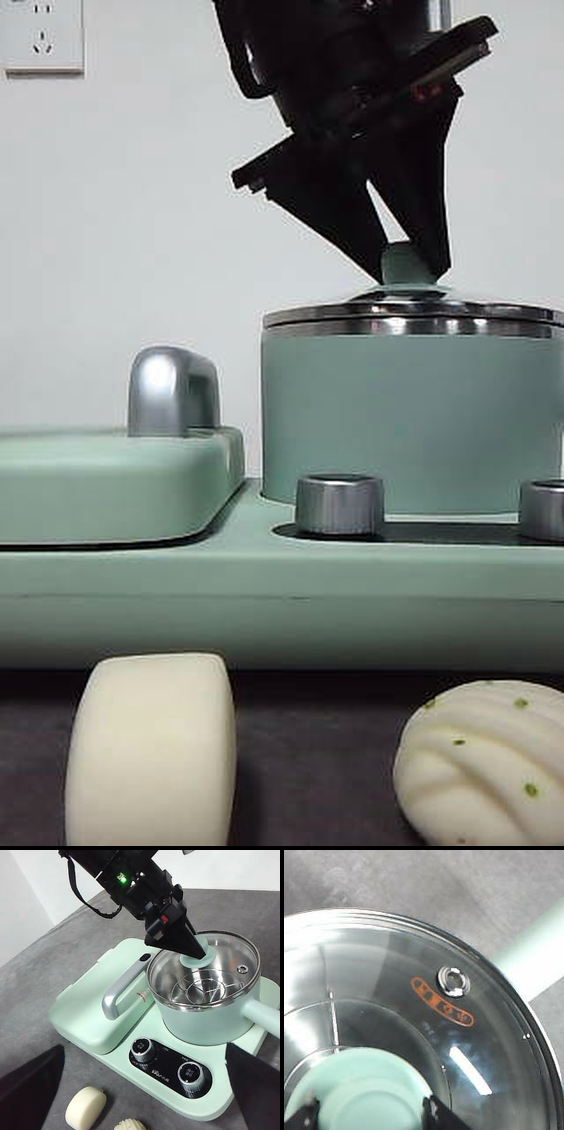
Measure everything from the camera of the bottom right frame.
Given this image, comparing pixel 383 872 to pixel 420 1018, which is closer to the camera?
pixel 420 1018

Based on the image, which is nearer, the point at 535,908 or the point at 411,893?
the point at 411,893

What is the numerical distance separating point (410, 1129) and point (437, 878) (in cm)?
26.1

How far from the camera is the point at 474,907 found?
0.338 meters

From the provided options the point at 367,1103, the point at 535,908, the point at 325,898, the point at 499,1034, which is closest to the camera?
the point at 367,1103

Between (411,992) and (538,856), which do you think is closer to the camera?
(411,992)

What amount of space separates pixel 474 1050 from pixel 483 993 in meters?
0.024

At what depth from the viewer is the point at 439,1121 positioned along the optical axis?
4.03 inches

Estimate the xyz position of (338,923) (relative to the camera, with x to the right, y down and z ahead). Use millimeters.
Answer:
(-33, -26, 163)

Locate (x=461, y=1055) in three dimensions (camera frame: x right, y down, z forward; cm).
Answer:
(1.6, 2.7, 17.7)

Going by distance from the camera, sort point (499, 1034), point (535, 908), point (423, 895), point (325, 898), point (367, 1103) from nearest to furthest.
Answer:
point (367, 1103)
point (499, 1034)
point (325, 898)
point (423, 895)
point (535, 908)

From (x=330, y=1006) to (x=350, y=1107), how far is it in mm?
84

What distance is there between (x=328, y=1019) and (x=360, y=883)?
16.7cm

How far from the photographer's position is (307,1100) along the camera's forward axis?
113 millimetres

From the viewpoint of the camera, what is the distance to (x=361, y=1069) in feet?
0.369

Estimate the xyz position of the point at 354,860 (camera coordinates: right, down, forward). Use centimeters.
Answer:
(-5.3, -9.8, 32.0)

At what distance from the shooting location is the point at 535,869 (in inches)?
14.13

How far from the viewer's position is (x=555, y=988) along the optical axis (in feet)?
1.126

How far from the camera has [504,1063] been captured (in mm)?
173

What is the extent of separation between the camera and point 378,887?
0.321 m

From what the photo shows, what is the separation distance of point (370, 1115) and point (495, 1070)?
83 millimetres

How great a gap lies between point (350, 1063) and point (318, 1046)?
71 millimetres

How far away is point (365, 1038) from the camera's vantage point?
18.1 centimetres
